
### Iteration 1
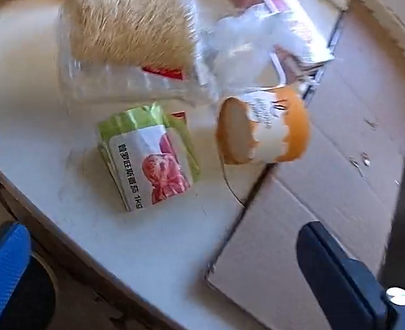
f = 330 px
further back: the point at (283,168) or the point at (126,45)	the point at (283,168)
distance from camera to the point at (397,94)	42.0 centimetres
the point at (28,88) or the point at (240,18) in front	the point at (28,88)

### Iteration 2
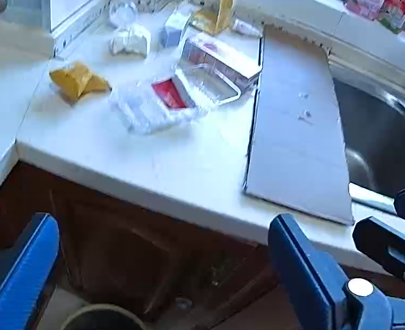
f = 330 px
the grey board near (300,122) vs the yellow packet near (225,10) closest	the grey board

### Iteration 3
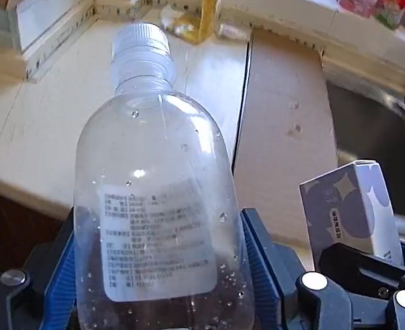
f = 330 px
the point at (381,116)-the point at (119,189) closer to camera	the point at (119,189)

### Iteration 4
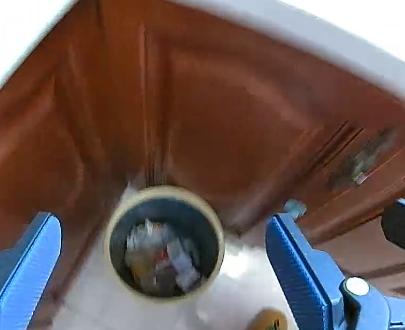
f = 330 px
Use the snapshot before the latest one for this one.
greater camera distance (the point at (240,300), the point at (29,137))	the point at (29,137)
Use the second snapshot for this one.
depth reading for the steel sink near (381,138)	76.6 centimetres

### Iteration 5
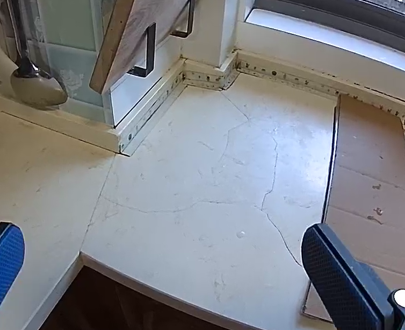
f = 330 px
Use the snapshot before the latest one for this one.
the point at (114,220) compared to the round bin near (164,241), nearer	the point at (114,220)
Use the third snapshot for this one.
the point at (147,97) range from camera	11.0 centimetres
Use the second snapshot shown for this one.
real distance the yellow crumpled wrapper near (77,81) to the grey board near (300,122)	34.8 centimetres
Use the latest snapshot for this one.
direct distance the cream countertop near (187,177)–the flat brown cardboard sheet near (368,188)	30.6 centimetres
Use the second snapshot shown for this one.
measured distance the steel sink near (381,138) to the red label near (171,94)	59.5 centimetres
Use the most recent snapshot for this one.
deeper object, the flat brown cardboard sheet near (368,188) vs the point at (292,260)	the flat brown cardboard sheet near (368,188)
